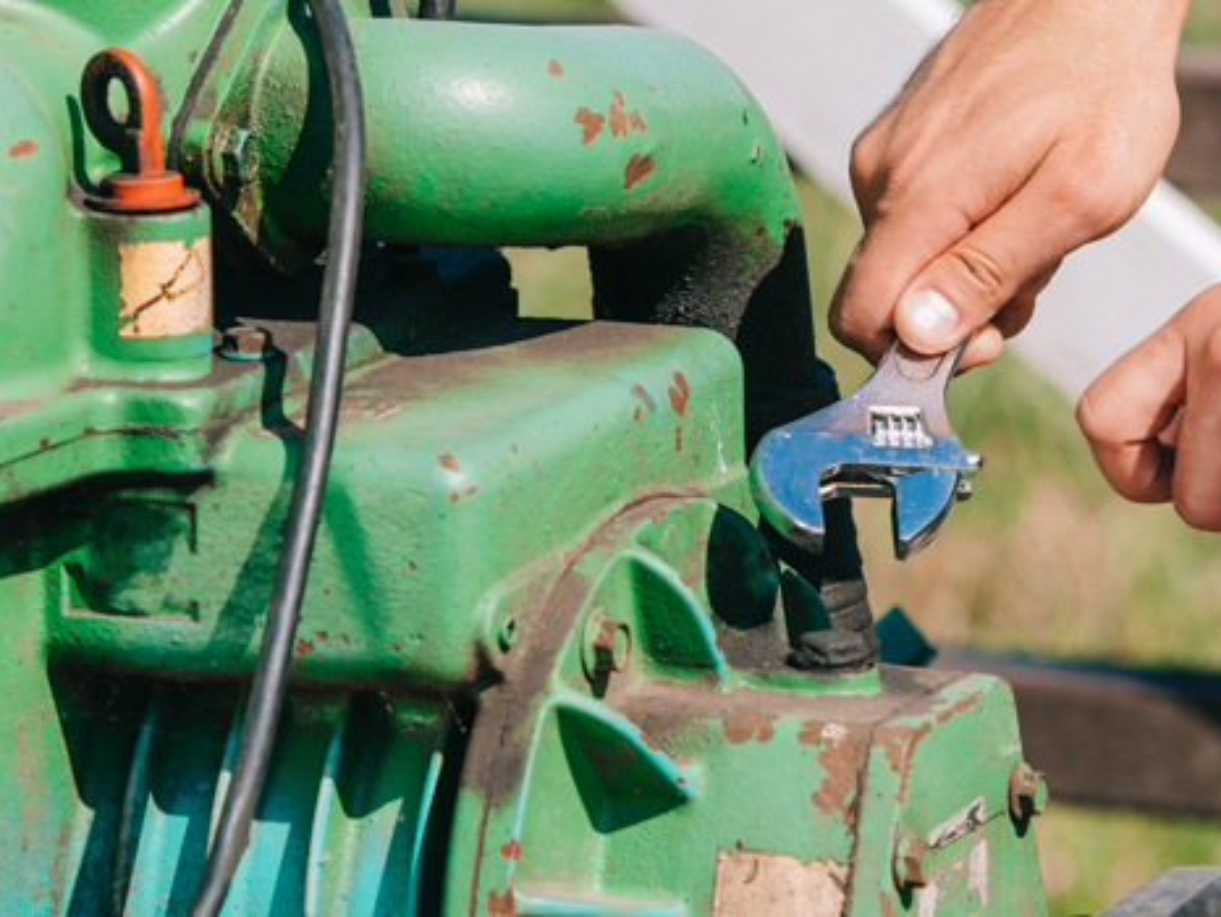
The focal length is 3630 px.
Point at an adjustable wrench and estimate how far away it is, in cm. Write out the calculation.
Position in the image: (873, 454)
Edge pixels: (763, 499), (947, 423)
Size in the image = √((947 - 763)² + (499 - 423)²) = 199 px
Real size ≈ 4.7 cm
Distance from the camera = focal length · real size / size in the image = 3630 · 4.7 / 199 = 85.7 cm
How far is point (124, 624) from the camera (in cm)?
78.5
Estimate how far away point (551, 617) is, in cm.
79.6
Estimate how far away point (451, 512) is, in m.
0.767
